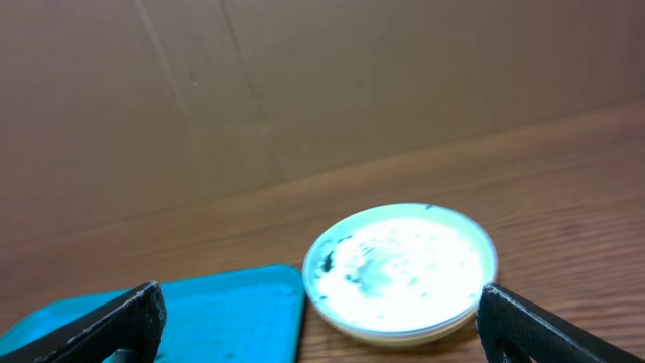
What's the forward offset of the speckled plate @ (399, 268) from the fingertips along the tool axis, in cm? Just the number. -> 19.6
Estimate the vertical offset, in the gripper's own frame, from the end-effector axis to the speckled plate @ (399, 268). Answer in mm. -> down: 151
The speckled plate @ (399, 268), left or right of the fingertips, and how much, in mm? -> right: 81
